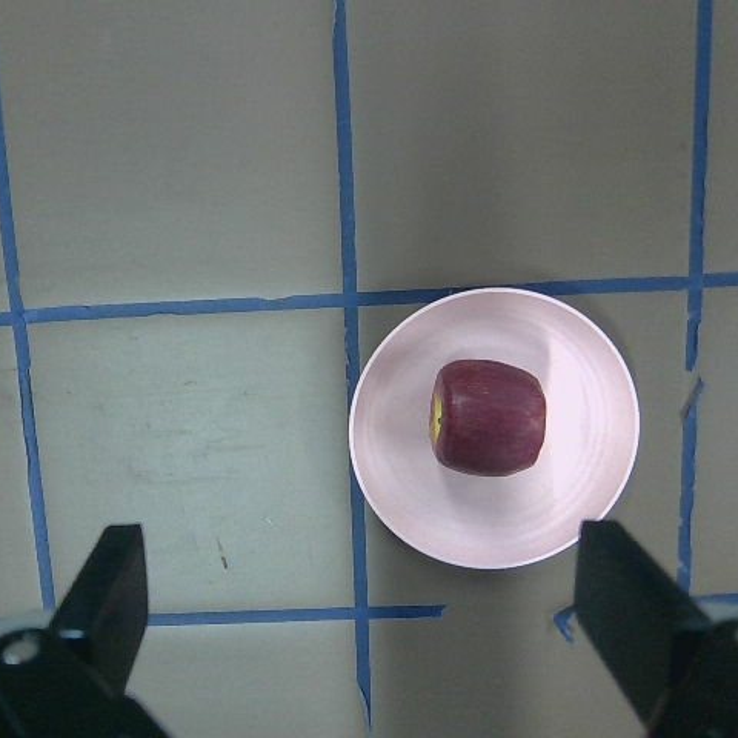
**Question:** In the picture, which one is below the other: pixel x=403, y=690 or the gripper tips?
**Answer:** pixel x=403, y=690

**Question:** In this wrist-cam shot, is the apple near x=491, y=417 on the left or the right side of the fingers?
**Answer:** right

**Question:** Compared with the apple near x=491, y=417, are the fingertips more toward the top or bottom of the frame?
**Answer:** bottom

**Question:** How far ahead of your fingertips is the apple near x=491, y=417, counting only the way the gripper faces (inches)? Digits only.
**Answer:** 10.8

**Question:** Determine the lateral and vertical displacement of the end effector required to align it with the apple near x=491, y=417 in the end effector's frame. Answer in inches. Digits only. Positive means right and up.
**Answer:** [3.7, -1.9]

